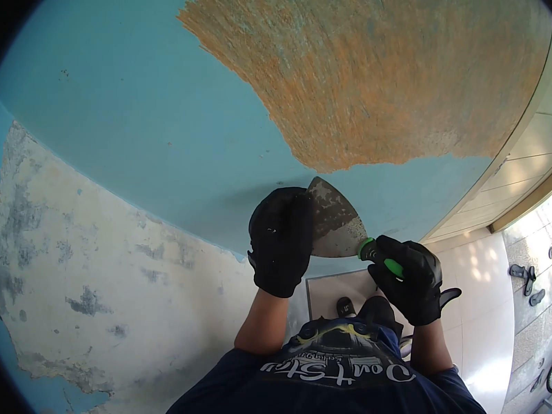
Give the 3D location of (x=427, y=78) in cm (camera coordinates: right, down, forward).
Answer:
(12.9, -11.4, 12.3)

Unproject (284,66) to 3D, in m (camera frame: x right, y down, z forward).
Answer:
(0.004, -0.103, 0.131)

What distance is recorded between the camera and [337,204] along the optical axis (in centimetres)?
25.5

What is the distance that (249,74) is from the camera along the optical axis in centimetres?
13.6

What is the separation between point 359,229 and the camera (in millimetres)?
256

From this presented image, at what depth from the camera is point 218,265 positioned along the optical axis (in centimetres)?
49.4

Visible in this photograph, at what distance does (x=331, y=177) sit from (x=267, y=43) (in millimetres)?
220

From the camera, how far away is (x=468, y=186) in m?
0.303

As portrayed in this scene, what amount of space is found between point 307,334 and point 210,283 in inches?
10.09

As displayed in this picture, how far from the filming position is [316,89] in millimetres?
151

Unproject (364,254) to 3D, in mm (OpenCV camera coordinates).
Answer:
(115, 63, 256)

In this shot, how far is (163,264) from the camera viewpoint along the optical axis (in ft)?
1.081

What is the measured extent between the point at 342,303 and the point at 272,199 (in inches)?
49.58

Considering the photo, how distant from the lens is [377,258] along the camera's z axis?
253 millimetres

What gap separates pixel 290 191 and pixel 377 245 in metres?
0.133

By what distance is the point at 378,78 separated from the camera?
13.5 cm

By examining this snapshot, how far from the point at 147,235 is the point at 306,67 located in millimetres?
334
